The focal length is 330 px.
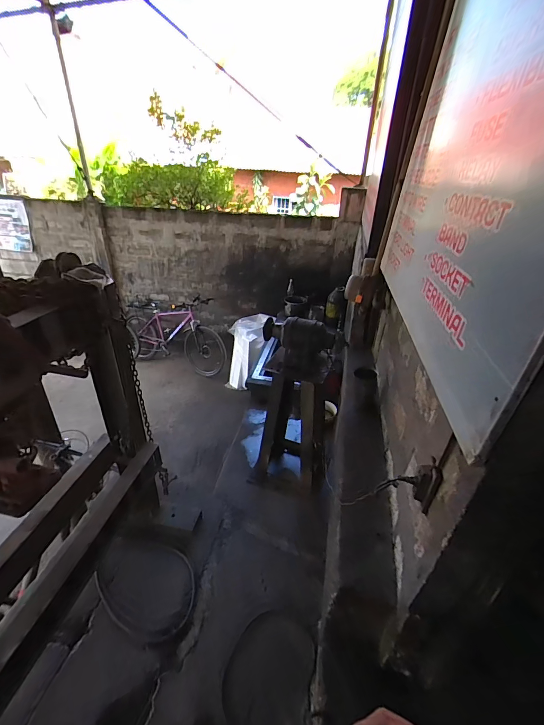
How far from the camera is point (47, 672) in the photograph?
48.61 inches

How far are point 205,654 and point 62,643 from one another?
0.568 m

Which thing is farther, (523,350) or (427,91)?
(427,91)

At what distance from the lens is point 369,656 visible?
1087mm

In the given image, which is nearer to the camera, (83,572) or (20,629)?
(20,629)

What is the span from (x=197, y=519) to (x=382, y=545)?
1042mm

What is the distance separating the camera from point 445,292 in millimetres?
888

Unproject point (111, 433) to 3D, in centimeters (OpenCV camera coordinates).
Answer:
(-72.4, 32.2, 149.5)

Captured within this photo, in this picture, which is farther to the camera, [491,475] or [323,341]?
[323,341]

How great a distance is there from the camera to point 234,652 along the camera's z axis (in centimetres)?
133.1

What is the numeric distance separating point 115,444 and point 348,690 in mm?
1255

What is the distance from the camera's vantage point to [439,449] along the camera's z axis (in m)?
0.903

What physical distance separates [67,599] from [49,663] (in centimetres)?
47.7

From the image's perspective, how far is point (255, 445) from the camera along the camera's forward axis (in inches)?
93.83

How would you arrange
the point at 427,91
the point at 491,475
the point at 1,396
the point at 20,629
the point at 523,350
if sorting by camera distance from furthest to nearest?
the point at 427,91 > the point at 20,629 > the point at 1,396 > the point at 491,475 > the point at 523,350

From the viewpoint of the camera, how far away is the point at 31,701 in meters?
1.162

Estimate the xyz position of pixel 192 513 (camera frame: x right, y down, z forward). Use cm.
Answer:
(-44.1, 83.6, 182.9)

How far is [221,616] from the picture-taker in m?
1.449

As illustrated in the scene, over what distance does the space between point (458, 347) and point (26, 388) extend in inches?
40.51

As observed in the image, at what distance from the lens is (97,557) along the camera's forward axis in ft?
3.916

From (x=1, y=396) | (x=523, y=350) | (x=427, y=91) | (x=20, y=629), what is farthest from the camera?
(x=427, y=91)

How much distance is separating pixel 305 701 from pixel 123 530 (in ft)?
3.517

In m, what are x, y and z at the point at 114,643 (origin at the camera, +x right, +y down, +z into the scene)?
(-0.638, 1.138, 1.340)
